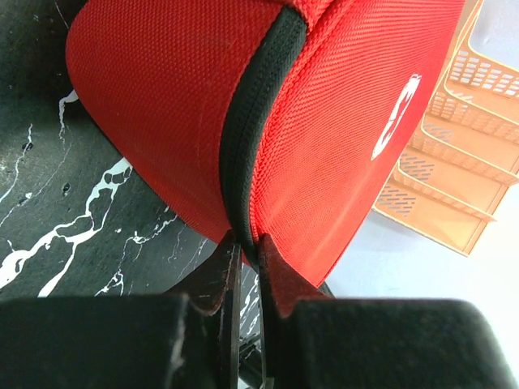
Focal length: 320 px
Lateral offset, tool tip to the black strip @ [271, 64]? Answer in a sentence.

It comes to 0.6 cm right.

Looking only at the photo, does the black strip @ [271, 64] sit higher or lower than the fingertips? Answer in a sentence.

In the photo, the black strip @ [271, 64] appears higher than the fingertips.

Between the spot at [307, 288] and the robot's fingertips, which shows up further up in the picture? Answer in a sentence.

In the picture, the robot's fingertips appear further up.

